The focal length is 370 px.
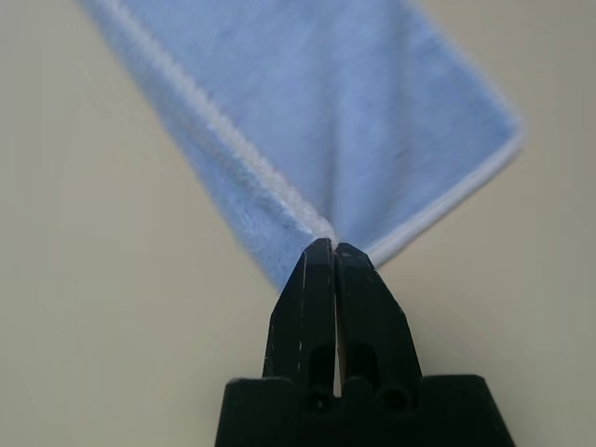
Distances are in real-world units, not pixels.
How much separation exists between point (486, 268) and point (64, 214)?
0.700 ft

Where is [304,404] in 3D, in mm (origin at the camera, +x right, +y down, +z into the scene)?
(2, 32, 64)

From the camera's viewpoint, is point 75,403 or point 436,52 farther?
point 436,52

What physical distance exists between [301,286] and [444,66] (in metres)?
0.18

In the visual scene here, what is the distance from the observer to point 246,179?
163mm

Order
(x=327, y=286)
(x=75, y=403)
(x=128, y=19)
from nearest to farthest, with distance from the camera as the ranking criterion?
(x=327, y=286)
(x=75, y=403)
(x=128, y=19)

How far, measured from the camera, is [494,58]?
25.4 cm

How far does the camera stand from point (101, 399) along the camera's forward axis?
14.6 cm

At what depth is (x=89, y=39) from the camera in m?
0.21

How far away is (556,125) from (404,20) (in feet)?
0.41

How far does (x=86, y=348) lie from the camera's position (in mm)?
152

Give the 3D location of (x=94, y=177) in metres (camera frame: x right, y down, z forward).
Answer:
(-0.098, -0.023, 0.179)

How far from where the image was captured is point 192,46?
0.615ft

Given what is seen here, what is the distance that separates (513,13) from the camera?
0.904 feet

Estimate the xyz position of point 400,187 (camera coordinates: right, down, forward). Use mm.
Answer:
(53, -18, 181)

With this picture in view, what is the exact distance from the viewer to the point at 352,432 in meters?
0.06

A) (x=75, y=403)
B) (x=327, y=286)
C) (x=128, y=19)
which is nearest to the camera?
(x=327, y=286)

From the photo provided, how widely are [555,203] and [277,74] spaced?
0.18 m

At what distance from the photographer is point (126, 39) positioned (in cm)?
20.0

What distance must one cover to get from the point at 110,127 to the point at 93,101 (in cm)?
1.9

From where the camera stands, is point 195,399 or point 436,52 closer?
point 195,399

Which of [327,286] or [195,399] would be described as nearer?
[327,286]

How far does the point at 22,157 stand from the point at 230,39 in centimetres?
11.9
